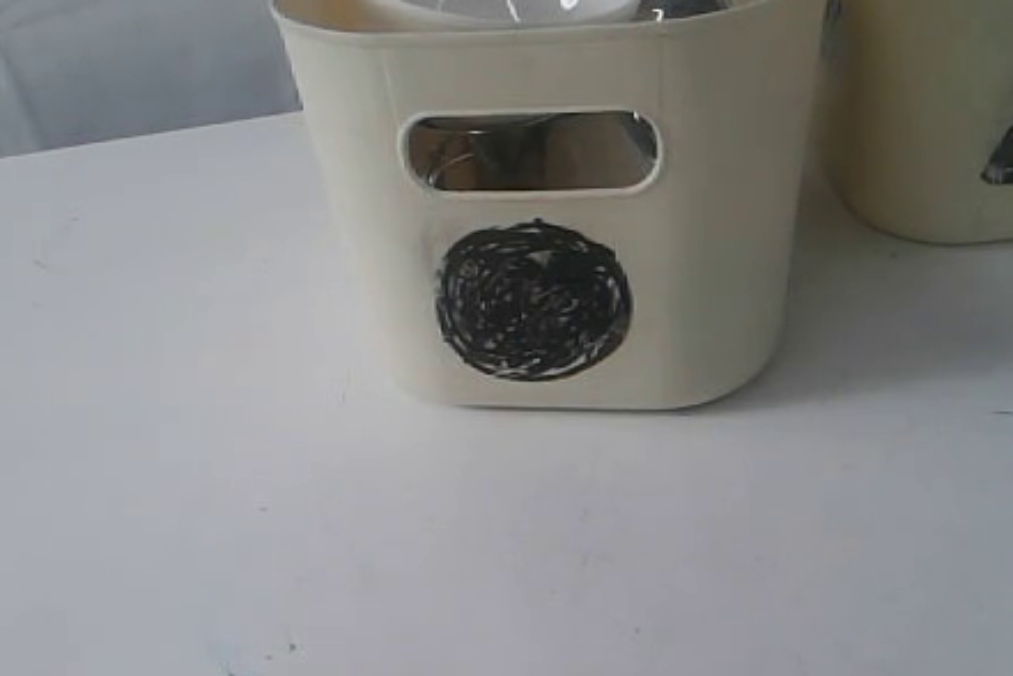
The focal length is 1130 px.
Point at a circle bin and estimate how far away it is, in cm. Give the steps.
Position in the image: (699, 237)
Edge pixels: (327, 187), (798, 187)
Size in the image = 798 - 327 = 471 px
True size ≈ 15.9 cm
Distance = focal length × true size / size in the image = 1130 × 15.9 / 471 = 38.1 cm
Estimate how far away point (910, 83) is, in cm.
45.8
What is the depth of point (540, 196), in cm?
36.7
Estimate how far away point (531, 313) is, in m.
0.403
